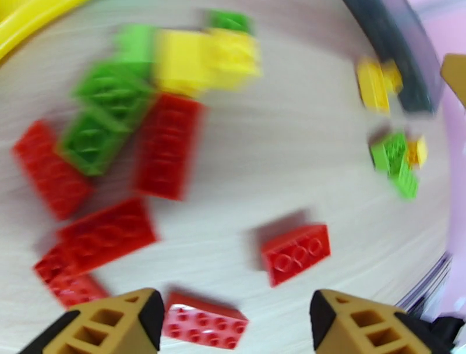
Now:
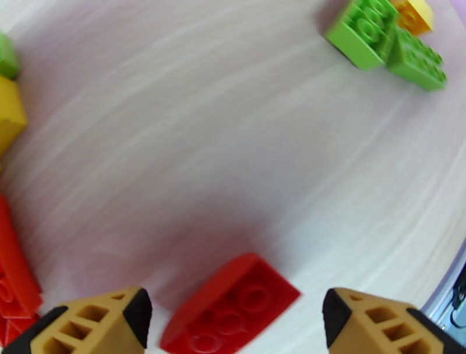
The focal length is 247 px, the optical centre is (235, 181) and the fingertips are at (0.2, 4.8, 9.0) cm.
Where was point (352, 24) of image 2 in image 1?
[385, 145]
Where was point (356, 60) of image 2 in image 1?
[378, 164]
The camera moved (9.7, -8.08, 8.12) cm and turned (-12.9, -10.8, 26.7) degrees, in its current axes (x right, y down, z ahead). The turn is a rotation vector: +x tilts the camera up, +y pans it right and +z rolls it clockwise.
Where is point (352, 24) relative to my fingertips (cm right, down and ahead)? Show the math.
In image 1: (385, 145)
Lens distortion: too large to triangulate
Depth ≈ 10.1 cm
Right of the camera ≈ 6.5 cm
Down from the camera ≈ -8.7 cm
Offset = (right, down, depth) − fingertips = (6.5, -8.7, 10.1) − (0.2, 4.8, 9.0) = (6.3, -13.5, 1.1) cm
Would the fingertips close on that exact spot? no
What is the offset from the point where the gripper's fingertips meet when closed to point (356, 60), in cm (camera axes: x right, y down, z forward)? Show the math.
In image 1: (378, 164)
Lens distortion: too large to triangulate
Depth ≈ 11.3 cm
Right of the camera ≈ 6.9 cm
Down from the camera ≈ -6.8 cm
Offset = (right, down, depth) − fingertips = (6.9, -6.8, 11.3) − (0.2, 4.8, 9.0) = (6.7, -11.6, 2.3) cm
Would the fingertips close on that exact spot? no
